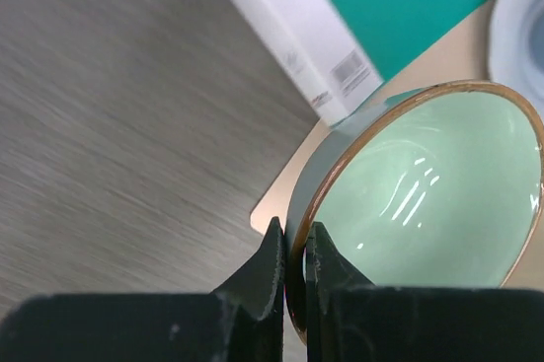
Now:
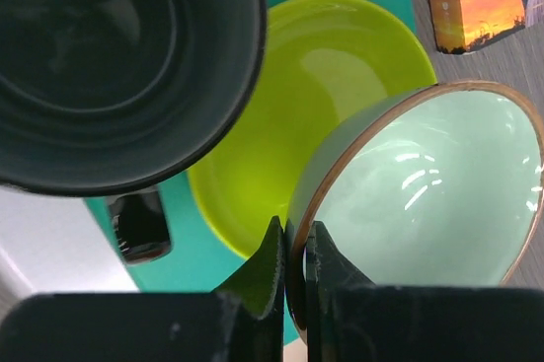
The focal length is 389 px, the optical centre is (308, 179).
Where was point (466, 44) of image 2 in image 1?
out of view
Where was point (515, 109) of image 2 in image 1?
moved
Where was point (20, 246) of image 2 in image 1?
out of view
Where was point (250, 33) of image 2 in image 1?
out of view
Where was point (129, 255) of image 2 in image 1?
out of view
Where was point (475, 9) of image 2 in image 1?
out of view
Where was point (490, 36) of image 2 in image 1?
out of view
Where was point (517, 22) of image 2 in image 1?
out of view
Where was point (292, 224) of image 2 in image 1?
on the gripper
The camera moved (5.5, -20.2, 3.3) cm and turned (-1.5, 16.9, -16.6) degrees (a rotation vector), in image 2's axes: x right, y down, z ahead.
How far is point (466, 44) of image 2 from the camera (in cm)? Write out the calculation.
Same point in image 1: out of view, so can't triangulate
Depth by eye ≈ 21.7 cm
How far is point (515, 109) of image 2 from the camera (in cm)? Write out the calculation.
Same point in image 1: it moved, so can't triangulate
Depth by eye ≈ 14.0 cm
